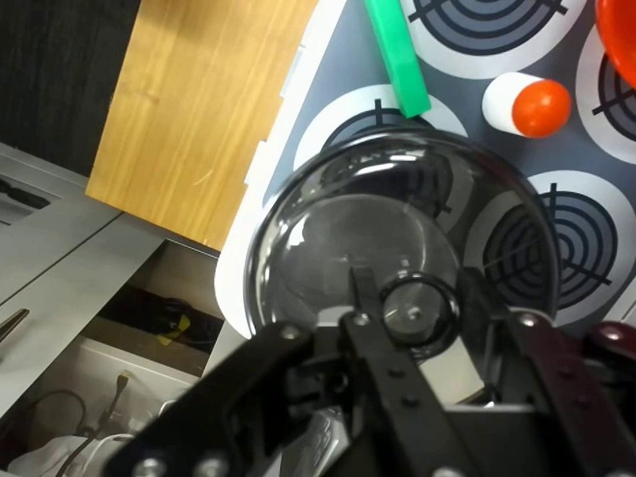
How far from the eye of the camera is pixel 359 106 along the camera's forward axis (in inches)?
11.91

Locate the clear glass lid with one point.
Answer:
(370, 169)

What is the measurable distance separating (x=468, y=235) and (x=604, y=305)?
0.763 feet

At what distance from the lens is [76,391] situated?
77.4 cm

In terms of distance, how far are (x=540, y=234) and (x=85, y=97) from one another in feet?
3.838

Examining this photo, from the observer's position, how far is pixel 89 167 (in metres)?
1.191

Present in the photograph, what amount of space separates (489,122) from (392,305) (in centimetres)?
18.4

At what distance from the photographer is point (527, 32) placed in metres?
0.284

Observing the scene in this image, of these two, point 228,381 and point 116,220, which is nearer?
point 228,381

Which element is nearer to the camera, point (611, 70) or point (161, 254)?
point (611, 70)

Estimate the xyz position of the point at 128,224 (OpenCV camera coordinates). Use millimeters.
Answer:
(-411, -30, 1072)

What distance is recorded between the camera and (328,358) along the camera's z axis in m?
0.118

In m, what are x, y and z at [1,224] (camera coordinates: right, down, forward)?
(-0.660, -0.030, 1.034)

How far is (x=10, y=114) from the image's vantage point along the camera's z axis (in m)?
1.145

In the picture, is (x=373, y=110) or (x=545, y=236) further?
(x=373, y=110)

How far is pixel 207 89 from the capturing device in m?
0.801

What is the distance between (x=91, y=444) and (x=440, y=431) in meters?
0.732

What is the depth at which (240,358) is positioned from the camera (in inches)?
4.31
